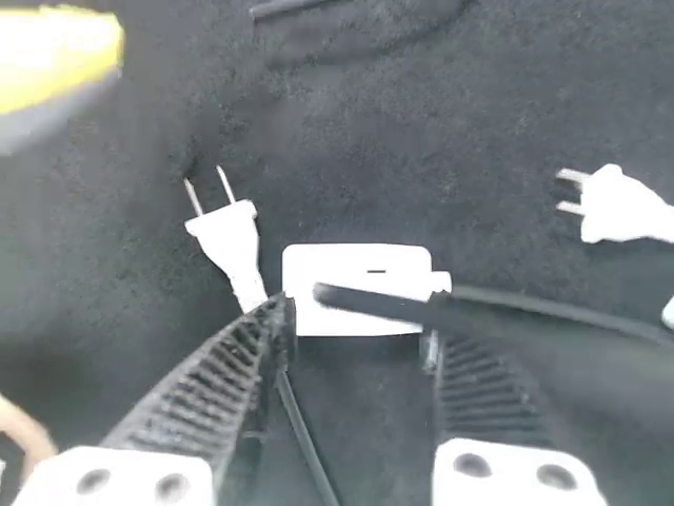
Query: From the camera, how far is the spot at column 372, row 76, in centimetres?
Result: Somewhere near 17.6 centimetres.
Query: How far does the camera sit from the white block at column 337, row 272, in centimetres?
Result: Roughly 14.9 centimetres.
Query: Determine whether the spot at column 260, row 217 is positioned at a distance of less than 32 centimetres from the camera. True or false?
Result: True
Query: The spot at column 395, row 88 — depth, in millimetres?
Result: I'd say 175 millimetres.
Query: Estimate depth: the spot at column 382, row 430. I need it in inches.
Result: That's 6.5 inches.
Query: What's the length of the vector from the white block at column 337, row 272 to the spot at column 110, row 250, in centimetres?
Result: The distance is about 8.9 centimetres.
